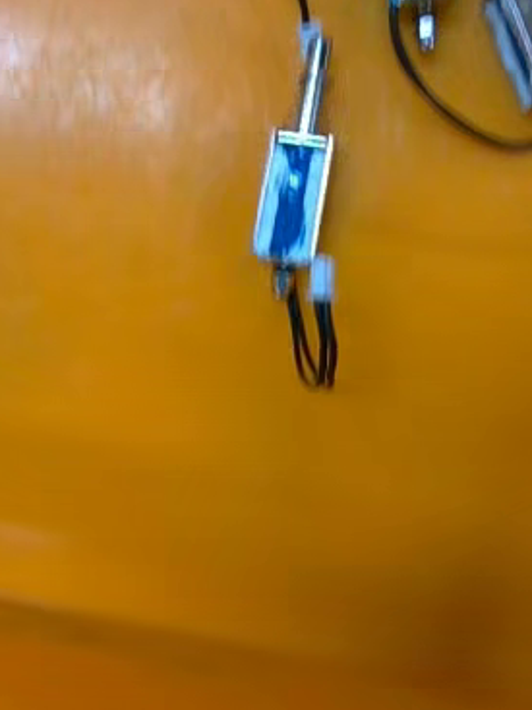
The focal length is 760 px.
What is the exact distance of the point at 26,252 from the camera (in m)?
0.200

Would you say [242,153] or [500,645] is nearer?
[242,153]

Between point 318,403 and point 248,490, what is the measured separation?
3.2cm

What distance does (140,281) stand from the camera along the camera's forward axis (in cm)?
20.3

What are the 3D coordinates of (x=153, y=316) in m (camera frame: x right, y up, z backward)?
(-0.030, 0.010, -0.205)

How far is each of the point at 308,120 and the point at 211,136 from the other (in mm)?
25

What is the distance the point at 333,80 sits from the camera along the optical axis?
19.7 cm

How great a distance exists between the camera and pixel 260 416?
21.2 cm

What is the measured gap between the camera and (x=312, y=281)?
202 millimetres

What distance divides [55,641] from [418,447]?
0.118 m

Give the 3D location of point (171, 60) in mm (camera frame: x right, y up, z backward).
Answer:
(-24, 72, -194)

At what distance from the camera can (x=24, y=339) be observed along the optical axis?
0.205m

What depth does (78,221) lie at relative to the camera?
20.0 cm

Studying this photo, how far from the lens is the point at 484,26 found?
0.196 meters

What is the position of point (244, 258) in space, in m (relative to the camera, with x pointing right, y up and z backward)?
(-0.006, 0.025, -0.204)

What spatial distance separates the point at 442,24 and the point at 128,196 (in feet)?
0.291

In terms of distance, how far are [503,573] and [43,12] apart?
19.8cm

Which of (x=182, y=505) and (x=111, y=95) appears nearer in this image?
(x=111, y=95)

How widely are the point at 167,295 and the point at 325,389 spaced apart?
5.0cm

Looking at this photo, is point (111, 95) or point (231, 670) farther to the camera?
point (231, 670)

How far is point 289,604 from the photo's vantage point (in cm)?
22.3
